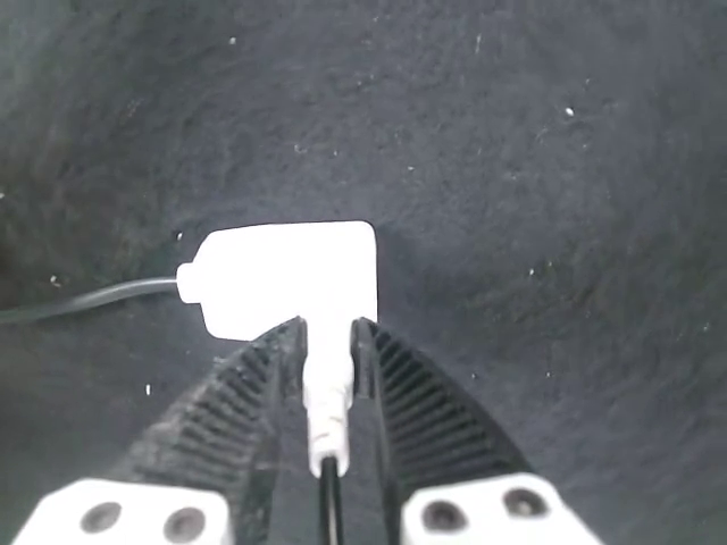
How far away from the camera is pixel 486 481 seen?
0.264 ft

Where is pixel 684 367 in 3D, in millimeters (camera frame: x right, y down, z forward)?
(97, 30, 153)

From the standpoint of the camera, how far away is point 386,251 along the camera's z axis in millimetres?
138

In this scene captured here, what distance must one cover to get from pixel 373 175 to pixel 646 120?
65mm

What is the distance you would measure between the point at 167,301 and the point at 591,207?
0.117 metres

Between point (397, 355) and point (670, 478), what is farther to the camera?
point (670, 478)

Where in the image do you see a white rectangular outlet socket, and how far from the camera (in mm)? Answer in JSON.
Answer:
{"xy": [284, 273], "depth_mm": 136}

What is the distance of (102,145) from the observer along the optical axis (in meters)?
0.127

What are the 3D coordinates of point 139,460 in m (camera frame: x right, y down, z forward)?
(-0.035, 0.032, 0.084)

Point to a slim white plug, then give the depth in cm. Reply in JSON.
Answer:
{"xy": [327, 410], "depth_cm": 11.4}

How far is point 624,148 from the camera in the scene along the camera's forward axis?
124mm

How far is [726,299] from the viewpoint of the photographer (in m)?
0.142

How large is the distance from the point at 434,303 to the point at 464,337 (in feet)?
0.048

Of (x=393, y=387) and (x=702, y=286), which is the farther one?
(x=702, y=286)

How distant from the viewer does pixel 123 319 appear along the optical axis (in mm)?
151

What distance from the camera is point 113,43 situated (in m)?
0.116

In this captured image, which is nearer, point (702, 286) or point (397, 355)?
point (397, 355)

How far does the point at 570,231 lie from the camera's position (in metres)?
0.134

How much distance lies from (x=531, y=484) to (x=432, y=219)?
0.234ft
